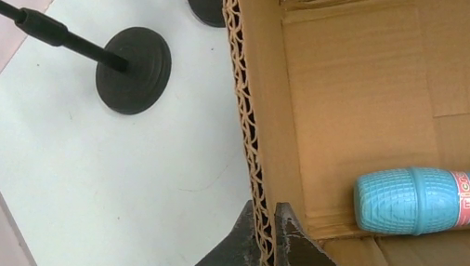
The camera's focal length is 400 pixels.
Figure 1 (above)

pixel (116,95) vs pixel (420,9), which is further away It would be pixel (116,95).
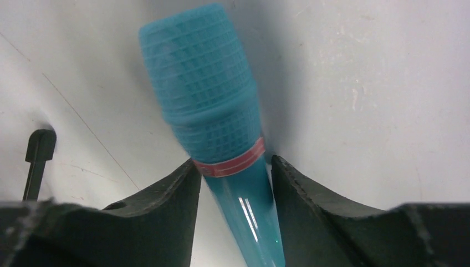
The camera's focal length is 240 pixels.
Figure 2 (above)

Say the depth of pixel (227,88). That's 9.3 cm.
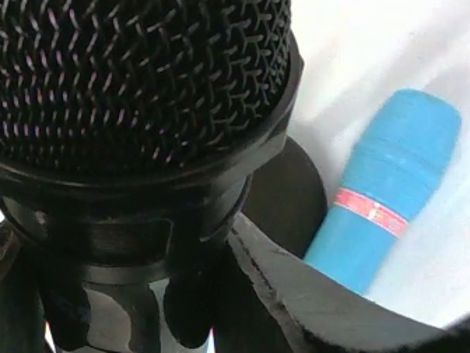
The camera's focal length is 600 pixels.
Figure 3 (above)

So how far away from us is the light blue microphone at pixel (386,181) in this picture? The depth is 31.1 cm.
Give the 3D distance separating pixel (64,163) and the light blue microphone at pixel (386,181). About 25.4 cm.
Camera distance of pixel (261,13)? I'd say 7.4 cm.
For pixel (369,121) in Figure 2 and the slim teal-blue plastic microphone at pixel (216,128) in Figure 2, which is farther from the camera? I'd go with pixel (369,121) in Figure 2.
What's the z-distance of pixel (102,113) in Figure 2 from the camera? Around 15.1 cm.
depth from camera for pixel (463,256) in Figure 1 The depth is 21.3 cm.
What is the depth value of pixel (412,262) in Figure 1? 22.2 cm, roughly.
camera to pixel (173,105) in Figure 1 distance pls About 48.6 cm.
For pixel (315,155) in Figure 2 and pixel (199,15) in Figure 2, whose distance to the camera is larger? Pixel (315,155) in Figure 2, by depth.
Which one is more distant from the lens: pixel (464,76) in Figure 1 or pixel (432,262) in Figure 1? That would be pixel (464,76) in Figure 1.
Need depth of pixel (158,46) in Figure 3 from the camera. It's about 6.8 cm away.
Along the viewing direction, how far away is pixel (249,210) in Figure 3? About 34.7 cm from the camera.
